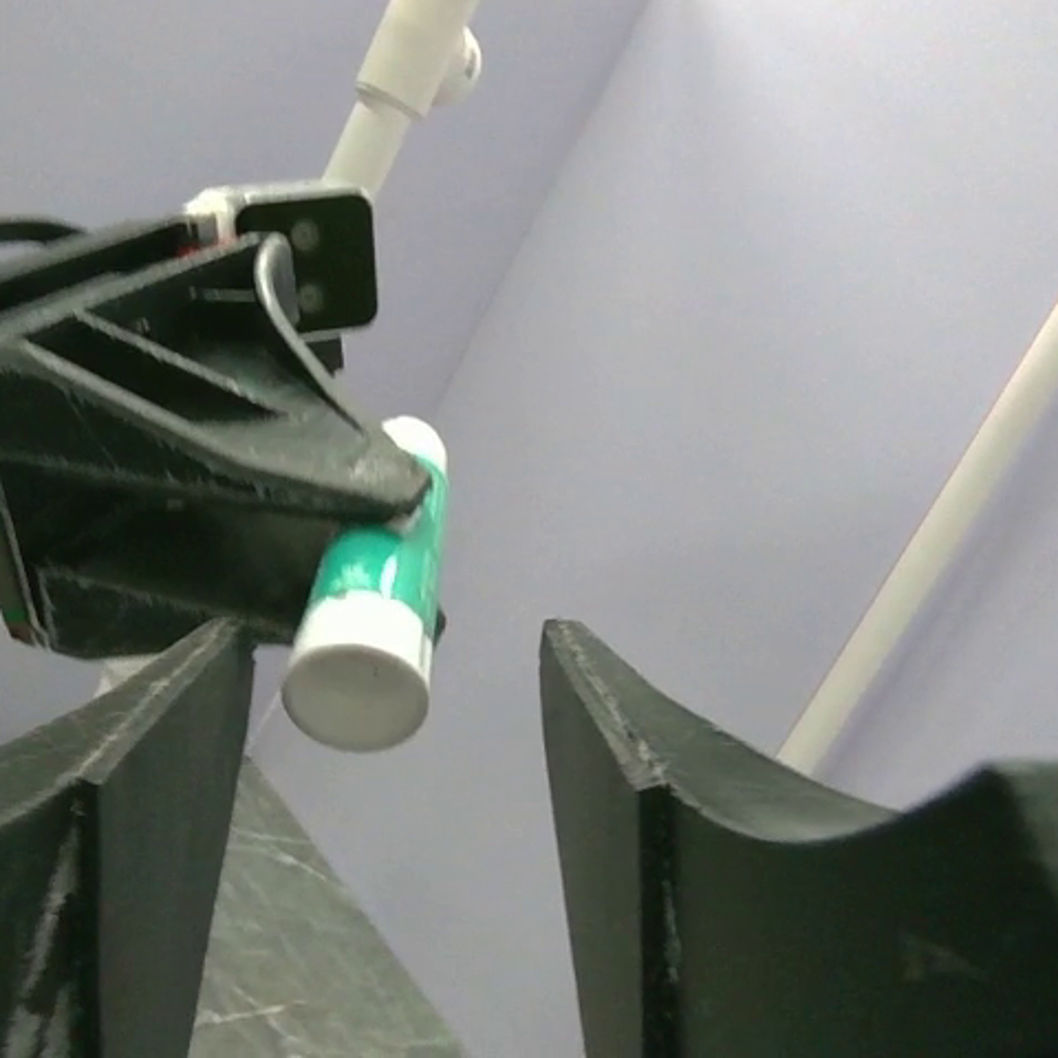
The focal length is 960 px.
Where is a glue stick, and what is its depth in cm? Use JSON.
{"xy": [355, 688], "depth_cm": 12.7}
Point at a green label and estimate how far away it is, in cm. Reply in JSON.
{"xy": [380, 556], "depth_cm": 14.0}
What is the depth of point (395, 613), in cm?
13.1
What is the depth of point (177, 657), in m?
0.129
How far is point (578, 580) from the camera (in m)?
0.799
